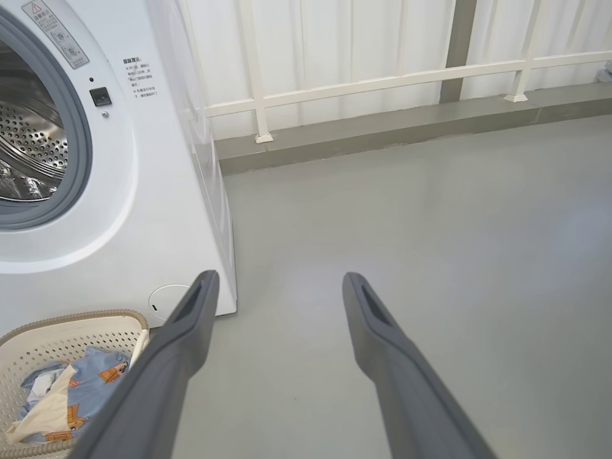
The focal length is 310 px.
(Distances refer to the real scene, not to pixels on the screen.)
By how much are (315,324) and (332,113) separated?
1.066 meters

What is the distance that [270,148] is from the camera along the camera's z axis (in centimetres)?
123.0

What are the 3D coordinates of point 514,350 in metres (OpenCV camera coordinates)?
(0.346, 0.202, 0.561)

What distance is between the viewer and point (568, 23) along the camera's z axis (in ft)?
3.851

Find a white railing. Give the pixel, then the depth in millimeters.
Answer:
[373,82], 1272 millimeters

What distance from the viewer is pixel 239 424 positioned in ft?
1.562

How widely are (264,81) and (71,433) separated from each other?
120.8 centimetres

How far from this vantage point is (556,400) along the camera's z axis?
19.38 inches

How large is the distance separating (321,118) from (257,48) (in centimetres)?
41.2

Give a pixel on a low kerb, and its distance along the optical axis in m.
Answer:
[405,127], 1.292 m

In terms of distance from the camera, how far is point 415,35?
1.226 meters

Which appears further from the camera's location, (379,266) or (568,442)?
(379,266)

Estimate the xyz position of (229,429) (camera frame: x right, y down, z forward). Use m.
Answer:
(-0.116, 0.305, 0.470)

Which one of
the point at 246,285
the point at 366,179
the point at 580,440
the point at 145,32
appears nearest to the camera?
the point at 145,32

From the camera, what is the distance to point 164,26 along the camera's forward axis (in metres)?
0.379

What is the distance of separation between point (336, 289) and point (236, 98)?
89.2 cm

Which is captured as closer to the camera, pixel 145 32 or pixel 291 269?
pixel 145 32

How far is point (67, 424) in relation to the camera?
401 mm

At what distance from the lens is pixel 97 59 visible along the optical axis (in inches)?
13.76
